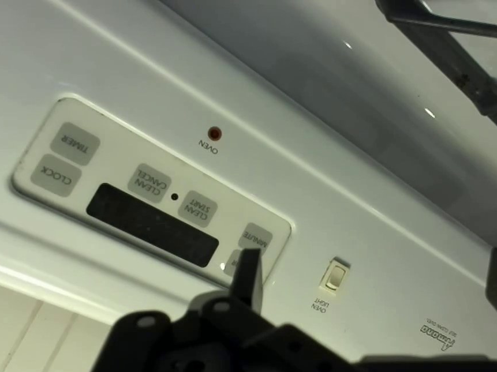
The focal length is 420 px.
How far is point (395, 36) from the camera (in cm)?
32.2
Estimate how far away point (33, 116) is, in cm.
19.9
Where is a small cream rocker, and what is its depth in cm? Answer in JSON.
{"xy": [335, 276], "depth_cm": 28.2}
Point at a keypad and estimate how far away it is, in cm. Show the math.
Pixel: (115, 130)
Endpoints: (35, 138), (271, 270)
Apparent size = √((271 - 35)² + (270 - 138)²) = 270 px
True size ≈ 14.4 cm
Depth = focal length · true size / apparent size = 420 · 14.4 / 270 = 22.4 cm
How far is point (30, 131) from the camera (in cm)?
19.9
